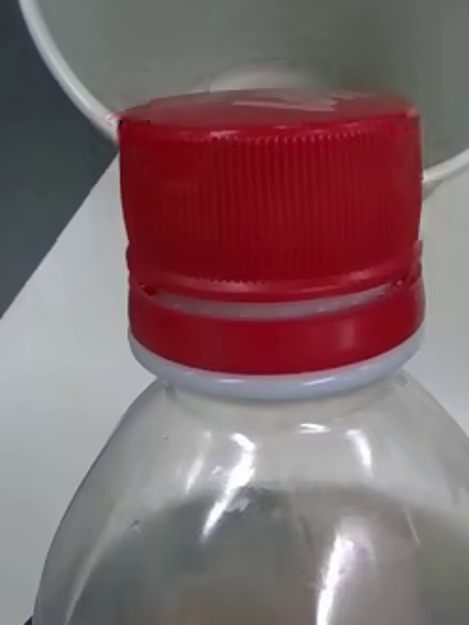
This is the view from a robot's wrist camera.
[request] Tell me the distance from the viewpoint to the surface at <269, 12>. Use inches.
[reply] 18.1
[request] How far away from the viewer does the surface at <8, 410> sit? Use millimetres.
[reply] 461
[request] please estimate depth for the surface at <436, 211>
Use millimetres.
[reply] 489
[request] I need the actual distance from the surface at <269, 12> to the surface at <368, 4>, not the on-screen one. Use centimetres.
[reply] 6.6
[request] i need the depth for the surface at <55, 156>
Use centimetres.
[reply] 50.5
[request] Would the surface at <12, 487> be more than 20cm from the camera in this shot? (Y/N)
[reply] Y.
